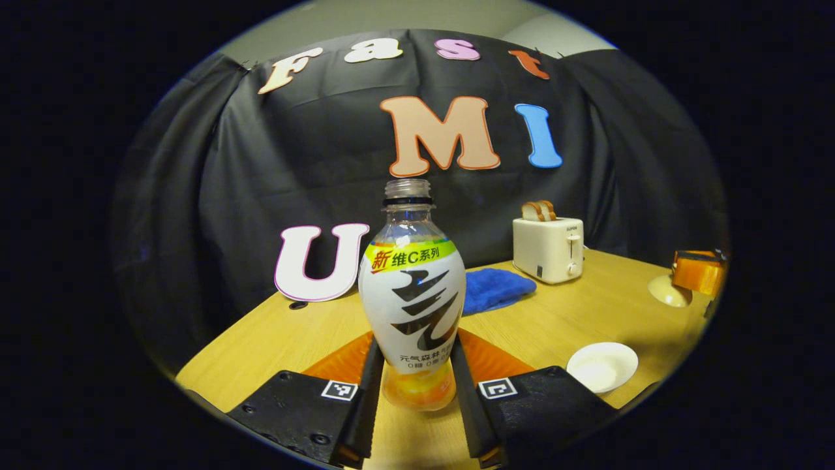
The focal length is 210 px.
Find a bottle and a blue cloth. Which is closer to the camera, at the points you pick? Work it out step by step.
Bottle: at (413, 278), depth ≈ 8.7 cm
Blue cloth: at (497, 286), depth ≈ 40.3 cm
Depths: 8.7 < 40.3
Answer: bottle
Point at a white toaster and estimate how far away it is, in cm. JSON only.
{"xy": [546, 240], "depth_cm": 41.3}
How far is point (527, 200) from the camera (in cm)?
66.3
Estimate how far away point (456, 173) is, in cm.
64.8
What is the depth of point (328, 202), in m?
0.660
